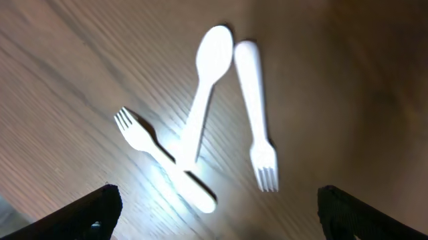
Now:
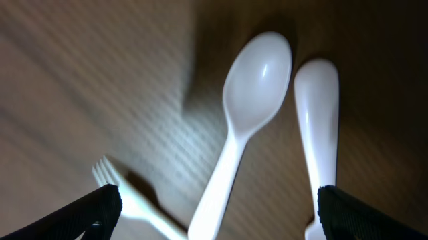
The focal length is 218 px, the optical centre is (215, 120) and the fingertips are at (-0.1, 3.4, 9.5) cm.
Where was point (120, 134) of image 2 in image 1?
[135, 91]
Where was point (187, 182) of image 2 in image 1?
[176, 123]
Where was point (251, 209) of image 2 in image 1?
[216, 140]
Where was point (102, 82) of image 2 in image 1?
[127, 56]
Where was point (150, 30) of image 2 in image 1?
[157, 25]
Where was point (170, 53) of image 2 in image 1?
[167, 38]
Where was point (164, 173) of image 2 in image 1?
[161, 118]
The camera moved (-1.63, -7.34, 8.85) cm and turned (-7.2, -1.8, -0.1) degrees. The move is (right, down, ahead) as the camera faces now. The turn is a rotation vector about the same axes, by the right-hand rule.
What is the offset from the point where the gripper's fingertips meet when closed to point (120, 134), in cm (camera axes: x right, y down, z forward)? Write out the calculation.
Same point in image 1: (135, 91)
Lens distortion: small
Without the rotation = (135, 91) rotated by (7.2, 1.8, 0.1) degrees = (141, 63)
Parallax in y = 63 - 134 = -71 px
Pixels from centre = 63 - 120 = -57 px
Depth = (focal length × move down - pixels from centre × move ahead) / parallax = (218 × (-7.34) - (-57) × 8.85) / (-71) = (-1600.12 - (-504.45)) / (-71) = -1095.67 / (-71) = 15.4 cm
Right of the camera = (x - centre x) × depth / focal length = (120 - 215) × 15.4 / 218 = -6.7 cm
Down from the camera = (y - centre y) × depth / focal length = (134 - 120) × 15.4 / 218 = 1.0 cm
Offset = (right, down, depth) - fingertips = (-6.7, 1.0, 15.4) - (-0.1, 3.4, 9.5) = (-6.6, -2.4, 5.9) cm
Is that point where the fingertips would close? no
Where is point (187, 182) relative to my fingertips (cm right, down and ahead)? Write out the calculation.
Same point in image 1: (176, 123)
Lens distortion: small
Without the rotation = (176, 123) rotated by (7.2, 1.8, 0.1) degrees = (183, 95)
Parallax in y = 95 - 182 = -87 px
Pixels from centre = 95 - 120 = -25 px
Depth = (focal length × move down - pixels from centre × move ahead) / parallax = (218 × (-7.34) - (-25) × 8.85) / (-87) = (-1600.12 - (-221.25)) / (-87) = -1378.87 / (-87) = 15.8 cm
Right of the camera = (x - centre x) × depth / focal length = (187 - 215) × 15.8 / 218 = -2.0 cm
Down from the camera = (y - centre y) × depth / focal length = (182 - 120) × 15.8 / 218 = 4.5 cm
Offset = (right, down, depth) - fingertips = (-2.0, 4.5, 15.8) - (-0.1, 3.4, 9.5) = (-1.9, 1.1, 6.3) cm
Is that point where the fingertips would close? no
